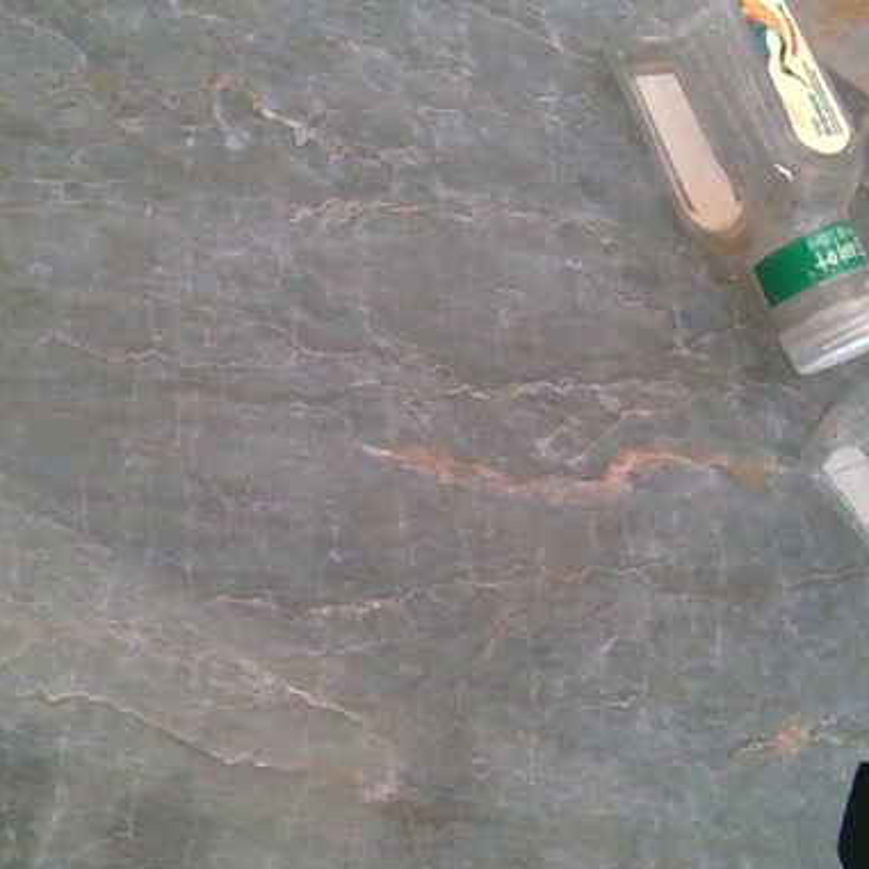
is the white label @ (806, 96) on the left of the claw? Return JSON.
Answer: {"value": false}
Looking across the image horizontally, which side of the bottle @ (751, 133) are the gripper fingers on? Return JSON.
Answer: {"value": "left"}
